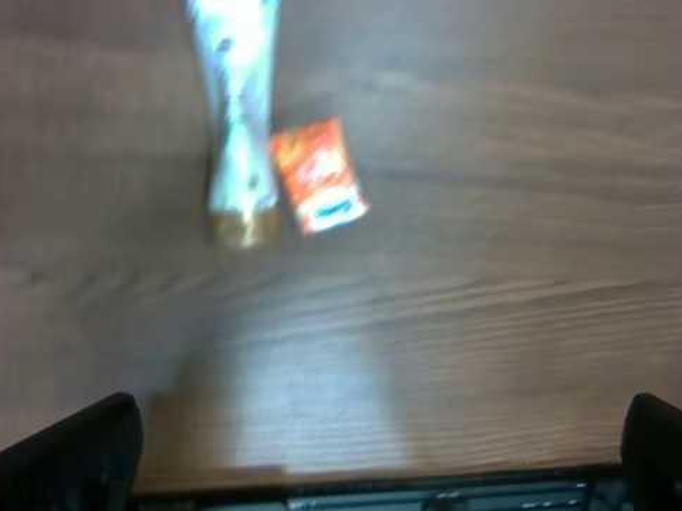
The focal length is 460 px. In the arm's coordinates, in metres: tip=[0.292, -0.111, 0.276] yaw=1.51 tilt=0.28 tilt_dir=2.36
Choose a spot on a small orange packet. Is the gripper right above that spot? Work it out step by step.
Small orange packet: at (323, 186)
Going straight down, the gripper lands at: (306, 219)
Gap right in the picture: about 0.012 m
Gap up in the picture: about 0.024 m
Picture right, in the arm's axes = (cos(yaw), sin(yaw)) = (cos(1.51), sin(1.51)) = (0.061, 0.998)
Picture up, in the arm's axes = (-sin(yaw), cos(yaw)) = (-0.998, 0.061)
Move = gap right * picture right + gap up * picture up = 0.012 * (0.061, 0.998) + 0.024 * (-0.998, 0.061) = (-0.023, 0.013) m
Goal = tip + move = (0.292, -0.111) + (-0.023, 0.013) = (0.269, -0.098) m
Distance to move = sqrt((-0.023)^2 + 0.013^2) = 0.026 m
Lined up (within 0.02 m)? 0.026 >= 0.02, so no
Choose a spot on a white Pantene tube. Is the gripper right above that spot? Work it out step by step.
White Pantene tube: at (235, 23)
Going straight down, the gripper lands at: (306, 219)
Gap right in the picture: about -0.042 m
Gap up in the picture: about 0.127 m
Picture right, in the arm's axes = (cos(yaw), sin(yaw)) = (cos(1.51), sin(1.51)) = (0.061, 0.998)
Picture up, in the arm's axes = (-sin(yaw), cos(yaw)) = (-0.998, 0.061)
Move = gap right * picture right + gap up * picture up = -0.042 * (0.061, 0.998) + 0.127 * (-0.998, 0.061) = (-0.129, -0.034) m
Goal = tip + move = (0.292, -0.111) + (-0.129, -0.034) = (0.163, -0.145) m
Distance to move = sqrt((-0.129)^2 + (-0.034)^2) = 0.133 m
Lined up (within 0.02 m)? 0.133 >= 0.02, so no
